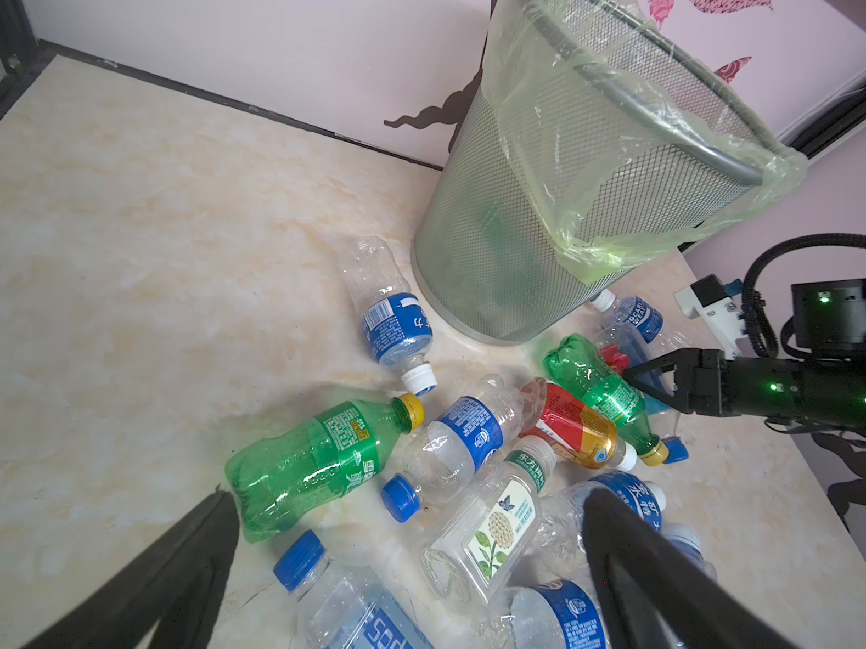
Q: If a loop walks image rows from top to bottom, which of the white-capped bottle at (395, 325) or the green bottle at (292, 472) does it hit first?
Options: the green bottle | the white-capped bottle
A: the white-capped bottle
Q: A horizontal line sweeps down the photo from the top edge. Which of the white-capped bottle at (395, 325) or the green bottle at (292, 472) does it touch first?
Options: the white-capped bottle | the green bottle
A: the white-capped bottle
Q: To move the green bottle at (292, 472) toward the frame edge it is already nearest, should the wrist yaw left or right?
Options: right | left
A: right
